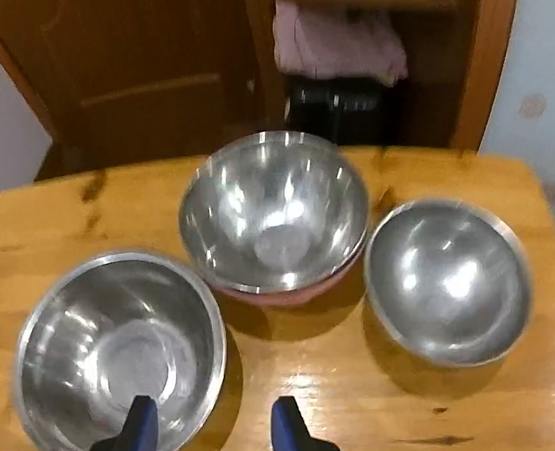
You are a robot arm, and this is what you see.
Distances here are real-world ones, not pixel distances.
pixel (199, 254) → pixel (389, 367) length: 14.5 cm
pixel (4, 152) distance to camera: 113.5 cm
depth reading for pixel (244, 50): 119.8 cm
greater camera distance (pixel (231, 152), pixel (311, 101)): Pixel (311, 101)
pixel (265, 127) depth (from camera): 140.0 cm
